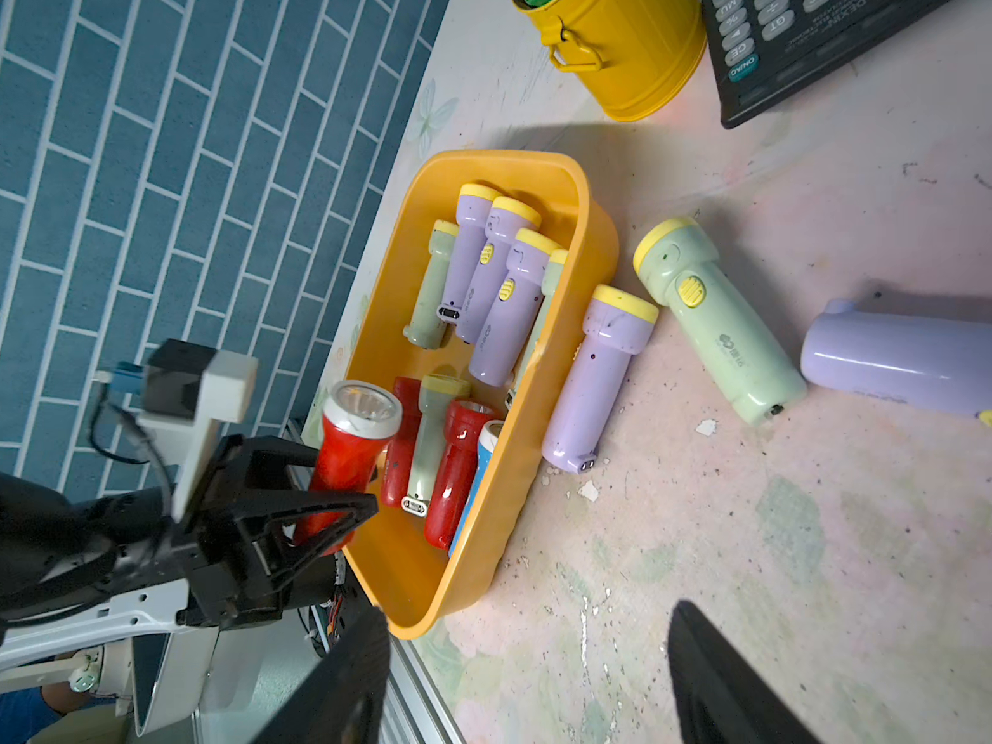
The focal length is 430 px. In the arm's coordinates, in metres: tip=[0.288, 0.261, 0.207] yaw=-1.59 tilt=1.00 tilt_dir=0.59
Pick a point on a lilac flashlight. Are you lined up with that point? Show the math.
Lilac flashlight: at (956, 372)
Going straight down, the gripper lands at: (759, 563)
Offset right in the picture ≈ 0.093 m
Offset up in the picture ≈ 0.077 m
Picture right, in the arm's axes = (cos(yaw), sin(yaw)) = (cos(-1.59), sin(-1.59)) = (-0.019, -1.000)
Picture up, in the arm's axes = (-sin(yaw), cos(yaw)) = (1.000, -0.019)
Move = offset right * picture right + offset up * picture up = 0.093 * (-0.019, -1.000) + 0.077 * (1.000, -0.019) = (0.075, -0.094) m
Target = tip + move = (0.288, 0.261) + (0.075, -0.094) = (0.363, 0.167) m
Distance to move = sqrt(0.075^2 + (-0.094)^2) = 0.120 m
Lined up (within 0.02 m)? 0.120 >= 0.02, so no
